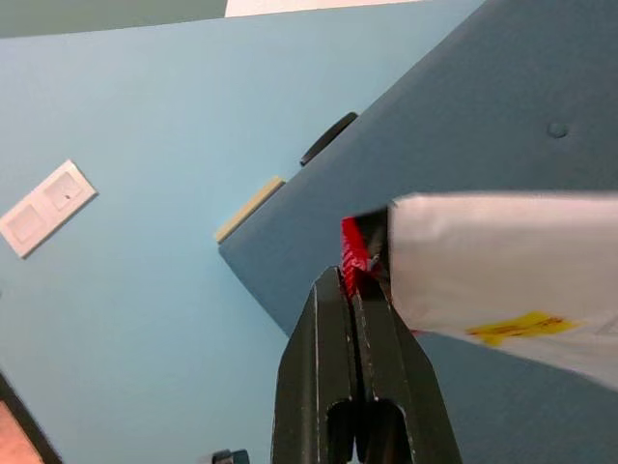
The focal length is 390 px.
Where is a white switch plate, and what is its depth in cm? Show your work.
Position in the image: (48, 202)
Opposite edges: (7, 242), (83, 176)
Span in the image = sqrt((83 - 7)^2 + (242 - 176)^2) = 101 px
Physical span: about 17.2 cm
Distance from the camera = focal length * physical span / span in the image = 390 * 17.2 / 101 = 66.4 cm
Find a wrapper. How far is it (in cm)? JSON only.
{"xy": [502, 275], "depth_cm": 9.9}
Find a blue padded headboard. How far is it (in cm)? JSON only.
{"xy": [502, 116], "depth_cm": 56.0}
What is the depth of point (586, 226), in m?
0.090
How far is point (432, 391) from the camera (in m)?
0.069
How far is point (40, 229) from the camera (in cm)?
68.2
